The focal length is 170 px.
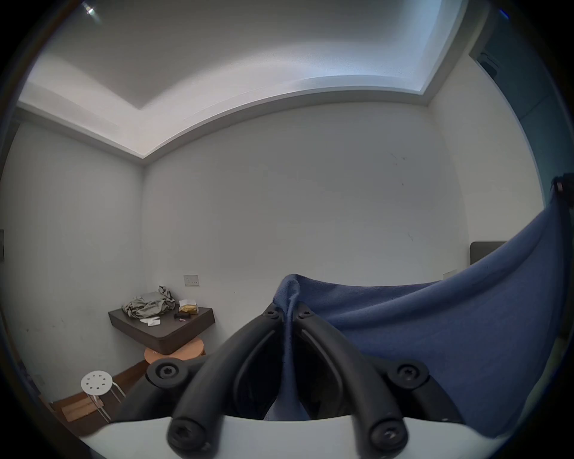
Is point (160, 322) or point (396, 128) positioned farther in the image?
point (396, 128)

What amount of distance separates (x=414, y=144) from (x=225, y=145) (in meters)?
1.64

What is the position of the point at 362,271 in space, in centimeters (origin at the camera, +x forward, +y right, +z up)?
(107.7, 51.7, -28.2)

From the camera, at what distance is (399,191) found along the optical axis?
3.473 ft

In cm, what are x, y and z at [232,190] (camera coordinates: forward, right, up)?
(128.2, -43.9, 31.5)

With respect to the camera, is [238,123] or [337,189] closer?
[337,189]

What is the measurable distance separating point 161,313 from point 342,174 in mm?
1784

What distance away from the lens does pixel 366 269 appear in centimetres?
107.3

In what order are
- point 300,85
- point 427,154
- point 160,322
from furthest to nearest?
1. point 300,85
2. point 427,154
3. point 160,322

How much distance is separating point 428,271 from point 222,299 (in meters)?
1.65

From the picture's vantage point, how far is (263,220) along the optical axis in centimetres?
122.0

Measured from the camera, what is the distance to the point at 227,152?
51.83 inches

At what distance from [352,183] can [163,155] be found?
1.97m

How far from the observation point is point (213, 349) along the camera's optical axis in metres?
1.25

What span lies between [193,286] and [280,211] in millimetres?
1011

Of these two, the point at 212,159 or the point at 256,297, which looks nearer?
the point at 256,297

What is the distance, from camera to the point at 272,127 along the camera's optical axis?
1.26 meters

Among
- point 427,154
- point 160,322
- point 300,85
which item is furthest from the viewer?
point 300,85

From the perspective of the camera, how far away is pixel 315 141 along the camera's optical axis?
46.77 inches

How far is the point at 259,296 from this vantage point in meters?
1.20

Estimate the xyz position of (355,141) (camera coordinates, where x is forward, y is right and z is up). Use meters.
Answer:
(1.137, 0.522, 0.688)

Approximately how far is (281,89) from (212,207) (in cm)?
121.5

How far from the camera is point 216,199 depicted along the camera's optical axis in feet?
4.28
